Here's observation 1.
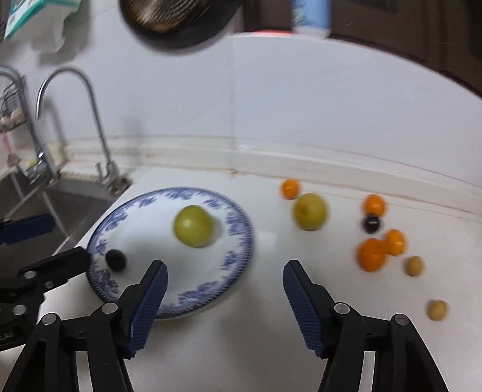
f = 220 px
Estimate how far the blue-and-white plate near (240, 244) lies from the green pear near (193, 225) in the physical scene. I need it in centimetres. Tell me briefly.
~5.9 cm

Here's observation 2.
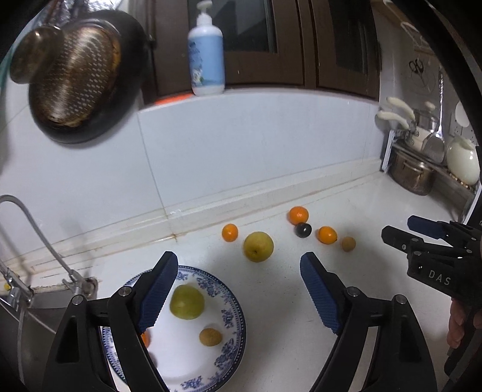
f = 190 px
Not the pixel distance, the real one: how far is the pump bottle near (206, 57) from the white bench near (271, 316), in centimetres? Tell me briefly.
Estimated: 40.0 cm.

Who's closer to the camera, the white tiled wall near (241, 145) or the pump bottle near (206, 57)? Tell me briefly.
The pump bottle sits closer.

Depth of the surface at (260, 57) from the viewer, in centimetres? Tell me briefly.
The depth is 30.0 cm.

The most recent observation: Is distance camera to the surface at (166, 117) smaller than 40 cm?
yes

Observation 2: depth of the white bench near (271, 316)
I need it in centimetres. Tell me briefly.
It's roughly 21.8 cm from the lens.

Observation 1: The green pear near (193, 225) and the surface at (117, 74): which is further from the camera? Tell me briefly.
The surface at (117, 74), I'd say.

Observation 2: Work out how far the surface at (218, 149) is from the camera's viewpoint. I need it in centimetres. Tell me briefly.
31.6 cm from the camera.

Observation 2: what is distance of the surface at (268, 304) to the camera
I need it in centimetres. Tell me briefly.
Looks like 23.4 cm.

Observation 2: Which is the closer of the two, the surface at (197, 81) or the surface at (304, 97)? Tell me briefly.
The closer one is the surface at (197, 81).

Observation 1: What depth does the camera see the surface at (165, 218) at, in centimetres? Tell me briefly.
Its depth is about 30.6 cm.

